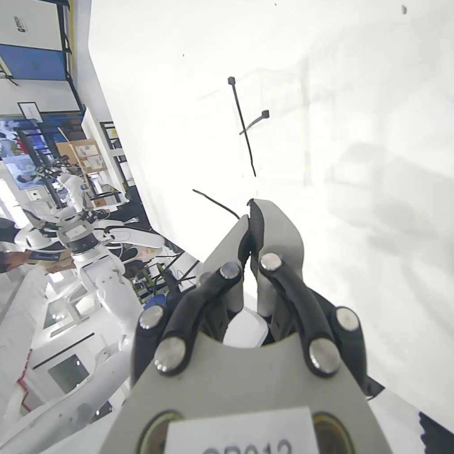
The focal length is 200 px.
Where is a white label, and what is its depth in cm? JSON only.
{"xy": [242, 438], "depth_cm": 4.4}
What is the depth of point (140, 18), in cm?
30.1
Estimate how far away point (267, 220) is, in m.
0.107
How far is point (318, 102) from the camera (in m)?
0.151
